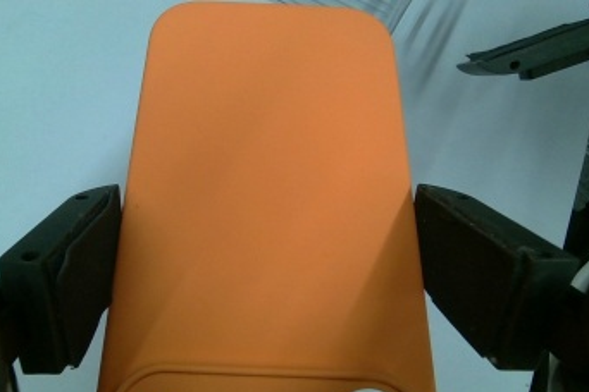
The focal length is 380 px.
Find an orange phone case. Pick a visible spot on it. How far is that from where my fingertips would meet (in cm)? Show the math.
Where the fingertips would meet: pixel (276, 213), depth ≈ 11.2 cm
Orange phone case: pixel (266, 313), depth ≈ 8.0 cm
Forward = object depth − fingertip depth = 8.0 − 11.2 = -3.2 cm
Right of the fingertips ≈ -0.5 cm
Down from the fingertips ≈ 2.1 cm
Distance = √(forward² + right² + down²) = √((-3.2)² + (-0.5)² + 2.1²) = 3.9 cm
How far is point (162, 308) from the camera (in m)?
0.080
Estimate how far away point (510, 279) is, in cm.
6.5
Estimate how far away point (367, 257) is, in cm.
8.5
